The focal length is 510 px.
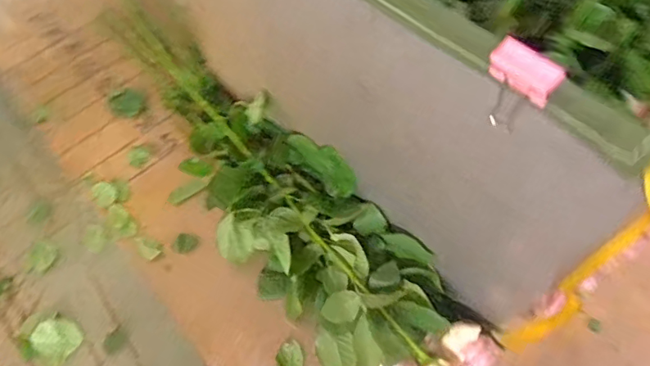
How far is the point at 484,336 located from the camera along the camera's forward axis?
0.517 metres

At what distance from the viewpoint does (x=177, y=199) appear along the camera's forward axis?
25.95 inches

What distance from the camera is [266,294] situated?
1.999ft

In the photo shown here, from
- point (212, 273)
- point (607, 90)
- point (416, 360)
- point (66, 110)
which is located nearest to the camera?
point (607, 90)

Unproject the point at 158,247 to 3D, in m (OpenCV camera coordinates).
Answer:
(-0.209, 0.081, 0.630)

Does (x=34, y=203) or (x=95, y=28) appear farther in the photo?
(x=95, y=28)

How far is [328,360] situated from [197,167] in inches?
11.71

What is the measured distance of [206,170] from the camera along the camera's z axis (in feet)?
2.196

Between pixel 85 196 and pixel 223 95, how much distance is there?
227 millimetres

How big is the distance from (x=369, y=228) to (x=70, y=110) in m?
0.465

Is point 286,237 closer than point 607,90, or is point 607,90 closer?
point 607,90

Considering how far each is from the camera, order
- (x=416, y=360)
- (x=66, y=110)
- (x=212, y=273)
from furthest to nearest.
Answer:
(x=66, y=110)
(x=212, y=273)
(x=416, y=360)

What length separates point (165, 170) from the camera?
0.674 m

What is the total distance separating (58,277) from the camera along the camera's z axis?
0.614 meters

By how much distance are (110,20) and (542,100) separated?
0.709m

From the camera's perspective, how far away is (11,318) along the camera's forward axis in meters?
0.589

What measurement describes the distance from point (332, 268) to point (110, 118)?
38.8 cm

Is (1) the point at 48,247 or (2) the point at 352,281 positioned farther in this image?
(1) the point at 48,247

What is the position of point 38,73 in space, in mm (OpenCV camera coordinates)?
(-427, -163, 745)

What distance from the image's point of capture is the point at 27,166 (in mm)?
681

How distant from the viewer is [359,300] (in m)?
0.547

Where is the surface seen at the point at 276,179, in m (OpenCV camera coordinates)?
(-0.060, -0.004, 0.623)

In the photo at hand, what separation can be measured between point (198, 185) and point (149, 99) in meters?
0.164
